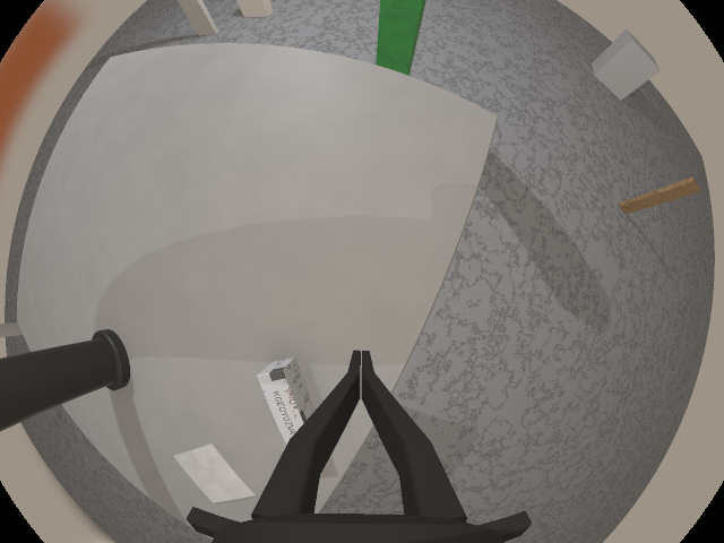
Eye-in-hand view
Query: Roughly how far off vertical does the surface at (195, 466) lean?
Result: 90 deg
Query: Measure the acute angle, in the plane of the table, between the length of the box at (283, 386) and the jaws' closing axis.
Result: 73 deg
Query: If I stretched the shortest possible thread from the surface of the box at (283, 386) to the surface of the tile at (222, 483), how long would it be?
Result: 12.3 cm
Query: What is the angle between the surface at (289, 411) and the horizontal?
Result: 0 deg
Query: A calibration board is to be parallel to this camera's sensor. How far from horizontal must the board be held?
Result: 3 deg
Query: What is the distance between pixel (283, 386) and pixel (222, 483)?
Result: 22.7 cm
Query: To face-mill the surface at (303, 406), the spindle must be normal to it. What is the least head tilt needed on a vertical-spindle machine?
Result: 89 deg
